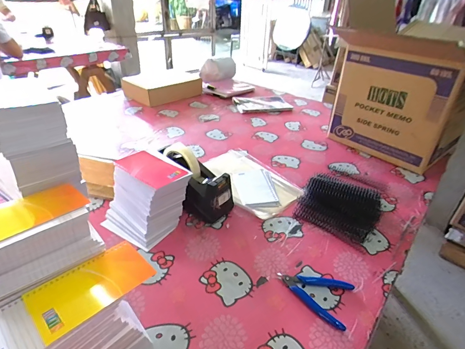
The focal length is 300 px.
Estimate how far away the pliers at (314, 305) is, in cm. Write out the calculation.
Edges: (278, 273), (353, 289)
Real size parallel to the image plane ≈ 12.5 cm
Size in the image = √((353 - 278)² + (289 - 273)²) = 77 px
Distance from the camera = focal length × real size / size in the image = 300 × 12.5 / 77 = 48.7 cm
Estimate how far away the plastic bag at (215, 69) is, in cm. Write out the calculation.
Edges: (199, 72), (236, 67)
Real size parallel to the image plane ≈ 17.9 cm
Size in the image = √((236 - 199)² + (72 - 67)²) = 37 px
Distance from the camera = focal length × real size / size in the image = 300 × 17.9 / 37 = 145.1 cm
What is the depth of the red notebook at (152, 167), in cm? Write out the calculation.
Edges: (115, 163), (190, 175)
Real size parallel to the image plane ≈ 15.0 cm
Size in the image = √((190 - 115)² + (175 - 163)²) = 76 px
Distance from the camera = focal length × real size / size in the image = 300 × 15.0 / 76 = 59.2 cm
